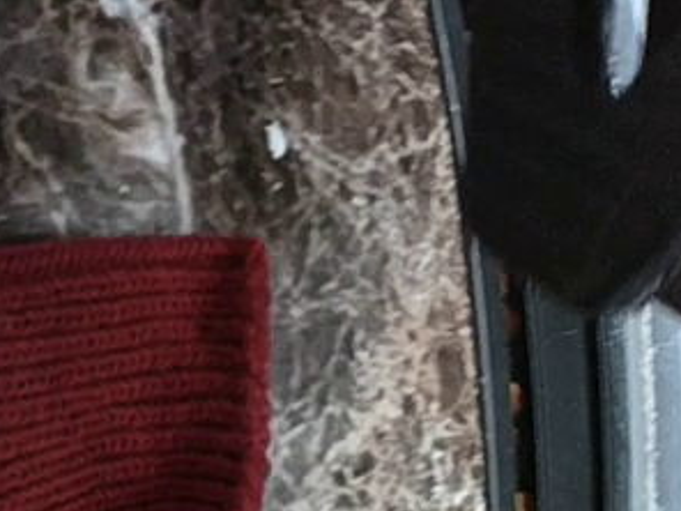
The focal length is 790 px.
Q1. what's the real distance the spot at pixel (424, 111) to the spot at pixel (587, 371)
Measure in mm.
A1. approximately 75 millimeters

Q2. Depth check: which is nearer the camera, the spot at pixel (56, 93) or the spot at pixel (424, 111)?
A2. the spot at pixel (56, 93)

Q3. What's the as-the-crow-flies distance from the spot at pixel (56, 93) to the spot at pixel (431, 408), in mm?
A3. approximately 84 millimeters

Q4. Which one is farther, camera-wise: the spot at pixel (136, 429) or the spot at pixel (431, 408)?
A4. the spot at pixel (431, 408)

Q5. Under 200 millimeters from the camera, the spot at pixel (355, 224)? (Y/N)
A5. Y

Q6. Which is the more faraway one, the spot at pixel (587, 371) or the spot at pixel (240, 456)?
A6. the spot at pixel (587, 371)

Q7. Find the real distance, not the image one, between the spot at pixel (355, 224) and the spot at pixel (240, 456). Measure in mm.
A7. approximately 48 millimeters

